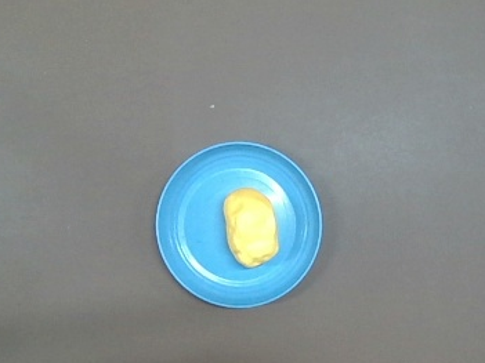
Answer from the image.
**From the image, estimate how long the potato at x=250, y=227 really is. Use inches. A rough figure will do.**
4

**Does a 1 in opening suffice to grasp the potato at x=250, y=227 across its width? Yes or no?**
no

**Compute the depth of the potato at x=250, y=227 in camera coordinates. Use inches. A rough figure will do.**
24

